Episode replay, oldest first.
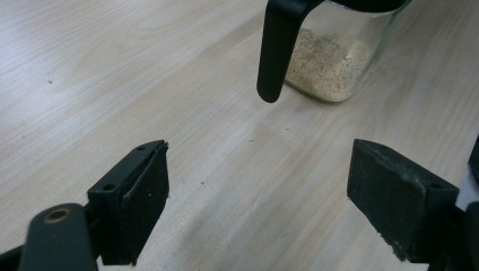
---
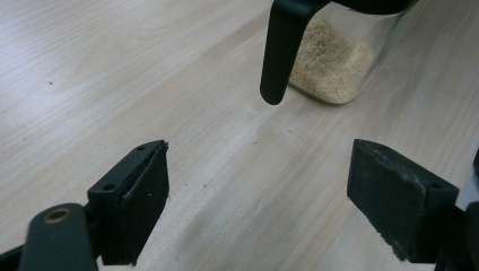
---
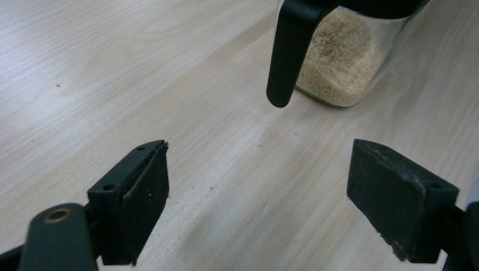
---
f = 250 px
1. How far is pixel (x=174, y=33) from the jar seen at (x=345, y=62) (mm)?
It comes to 150mm.
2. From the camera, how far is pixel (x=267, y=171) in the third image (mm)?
Maybe 142mm.
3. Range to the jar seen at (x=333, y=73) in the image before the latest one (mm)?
147mm from the camera.
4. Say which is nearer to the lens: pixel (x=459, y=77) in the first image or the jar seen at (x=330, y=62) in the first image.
I'd say the jar seen at (x=330, y=62) in the first image.
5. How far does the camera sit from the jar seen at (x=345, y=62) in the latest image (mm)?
It's roughly 140mm from the lens.
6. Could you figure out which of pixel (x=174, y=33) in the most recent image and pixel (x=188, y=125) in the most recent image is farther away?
Pixel (x=174, y=33) in the most recent image is more distant.
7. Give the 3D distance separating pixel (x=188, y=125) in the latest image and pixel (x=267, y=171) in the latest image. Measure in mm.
roughly 59mm
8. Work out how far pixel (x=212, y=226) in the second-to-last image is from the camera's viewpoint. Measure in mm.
About 123mm.
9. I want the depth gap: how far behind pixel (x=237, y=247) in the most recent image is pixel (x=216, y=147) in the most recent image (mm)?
Looks like 32mm.
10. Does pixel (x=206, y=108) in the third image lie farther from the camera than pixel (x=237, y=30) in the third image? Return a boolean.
false
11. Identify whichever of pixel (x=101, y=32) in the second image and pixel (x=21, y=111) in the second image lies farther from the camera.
I think pixel (x=101, y=32) in the second image.
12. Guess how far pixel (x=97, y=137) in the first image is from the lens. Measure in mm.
Pixel (x=97, y=137) in the first image sits about 154mm away.
